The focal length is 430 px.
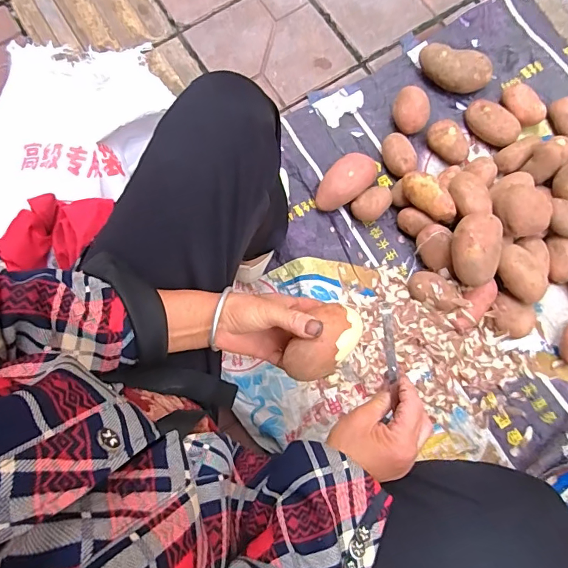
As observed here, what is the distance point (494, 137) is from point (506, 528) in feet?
2.362

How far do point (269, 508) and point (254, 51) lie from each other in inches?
36.34

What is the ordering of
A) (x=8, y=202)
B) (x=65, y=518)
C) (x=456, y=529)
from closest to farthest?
(x=65, y=518)
(x=456, y=529)
(x=8, y=202)

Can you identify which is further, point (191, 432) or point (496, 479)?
point (496, 479)

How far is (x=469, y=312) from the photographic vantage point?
786 mm

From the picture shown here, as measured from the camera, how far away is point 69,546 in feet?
0.671

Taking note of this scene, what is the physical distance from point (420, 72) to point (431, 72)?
0.124ft

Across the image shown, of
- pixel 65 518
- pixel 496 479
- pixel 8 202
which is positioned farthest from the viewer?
pixel 8 202

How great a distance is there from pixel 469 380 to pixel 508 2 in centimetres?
82.8

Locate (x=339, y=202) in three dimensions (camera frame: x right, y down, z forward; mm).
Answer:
(109, -161, 844)

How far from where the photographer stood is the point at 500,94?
0.898m

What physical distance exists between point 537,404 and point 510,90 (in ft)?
2.034

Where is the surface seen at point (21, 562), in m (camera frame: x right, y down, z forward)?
(-0.117, 0.125, 0.193)

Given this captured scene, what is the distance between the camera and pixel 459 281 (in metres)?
0.797

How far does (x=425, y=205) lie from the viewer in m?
0.796

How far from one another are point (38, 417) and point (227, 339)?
22.2 cm

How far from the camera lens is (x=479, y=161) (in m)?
0.830

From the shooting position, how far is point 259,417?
732 mm

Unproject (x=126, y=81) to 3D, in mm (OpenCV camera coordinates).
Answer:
(-305, -393, 834)

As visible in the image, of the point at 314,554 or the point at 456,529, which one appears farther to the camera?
the point at 456,529

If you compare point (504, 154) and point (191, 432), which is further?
point (504, 154)

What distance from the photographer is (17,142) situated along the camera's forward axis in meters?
0.909

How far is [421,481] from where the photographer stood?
46.1cm
